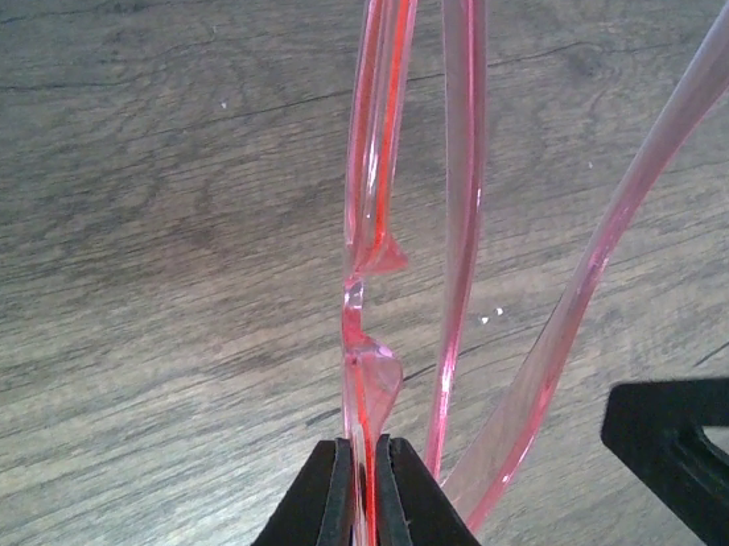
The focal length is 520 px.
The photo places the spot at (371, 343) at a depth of 19.6 cm.
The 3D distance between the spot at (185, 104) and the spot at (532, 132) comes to 14.3 cm.
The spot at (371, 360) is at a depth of 19.5 cm.
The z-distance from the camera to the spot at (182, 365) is 17.3 cm.
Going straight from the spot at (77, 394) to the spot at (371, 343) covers 10.1 cm.
